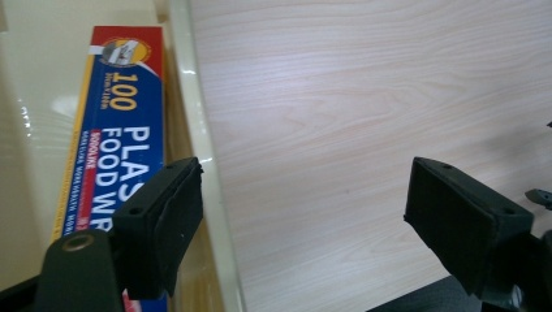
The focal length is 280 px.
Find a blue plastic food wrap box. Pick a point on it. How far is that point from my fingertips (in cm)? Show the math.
Where the fingertips would meet: at (300, 174), depth ≈ 11.4 cm
Blue plastic food wrap box: at (124, 137), depth ≈ 16.6 cm
Forward = object depth - fingertip depth = 16.6 - 11.4 = 5.2 cm
Right of the fingertips ≈ -9.9 cm
Down from the fingertips ≈ -1.9 cm
Total distance = sqrt(forward^2 + right^2 + down^2) = sqrt(5.2^2 + (-9.9)^2 + (-1.9)^2) = 11.3 cm
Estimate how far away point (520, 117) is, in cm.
41.1
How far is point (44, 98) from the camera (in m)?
0.251
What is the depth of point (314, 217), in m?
0.323
